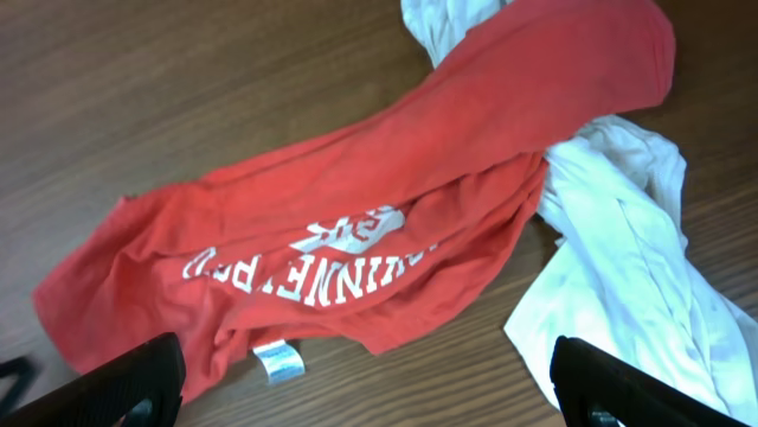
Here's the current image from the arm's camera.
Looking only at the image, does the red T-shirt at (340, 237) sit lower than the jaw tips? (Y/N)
N
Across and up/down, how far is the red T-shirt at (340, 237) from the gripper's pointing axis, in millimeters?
left 32 millimeters, then down 89 millimeters
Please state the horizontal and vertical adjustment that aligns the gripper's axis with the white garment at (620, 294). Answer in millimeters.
right 191 millimeters, then down 112 millimeters
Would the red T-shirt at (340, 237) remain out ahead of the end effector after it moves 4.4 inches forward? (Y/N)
Y
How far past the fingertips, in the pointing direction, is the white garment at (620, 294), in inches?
6.9 inches
